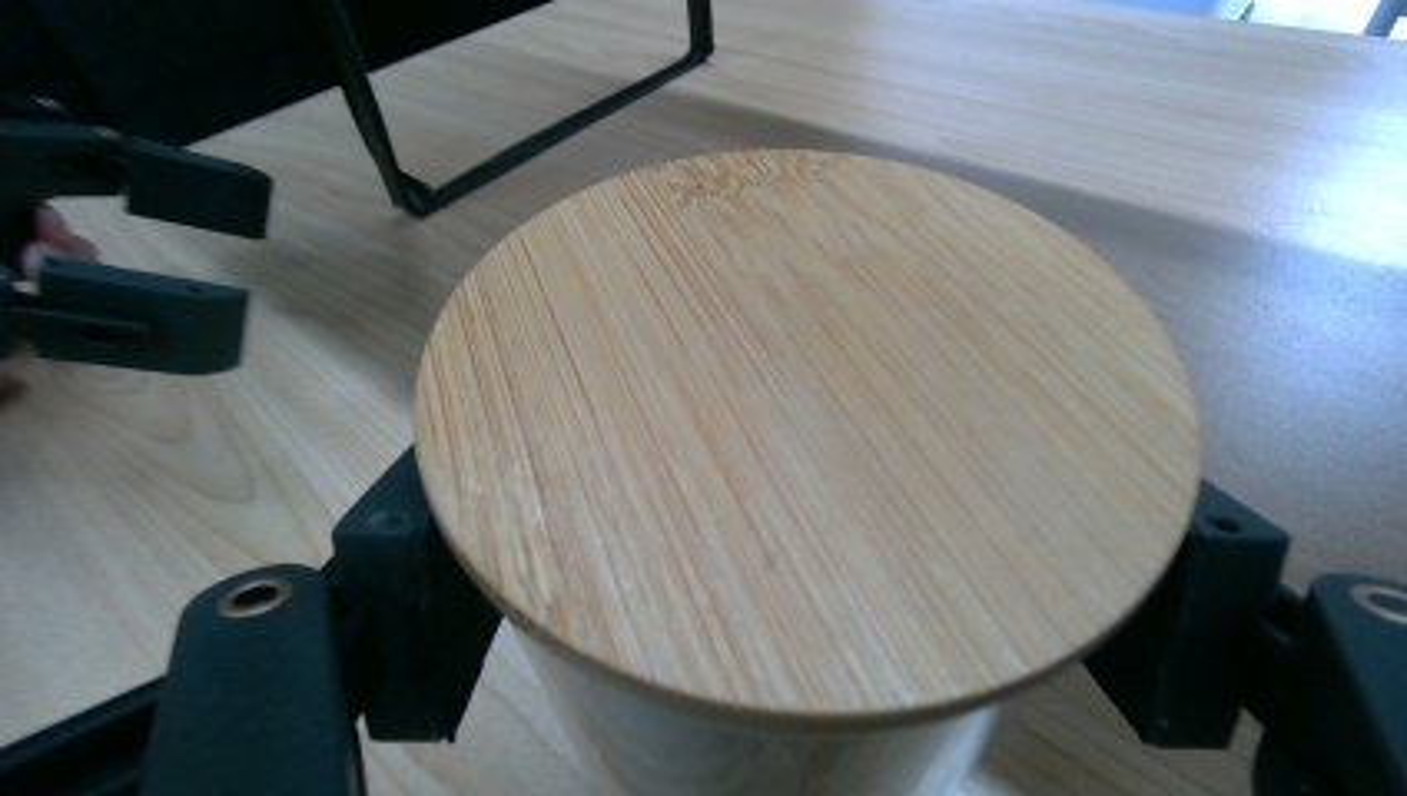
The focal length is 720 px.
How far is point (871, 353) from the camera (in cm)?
7.5
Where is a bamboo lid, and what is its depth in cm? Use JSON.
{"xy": [808, 426], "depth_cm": 6.8}
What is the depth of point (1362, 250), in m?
0.239
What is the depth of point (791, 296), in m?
0.082
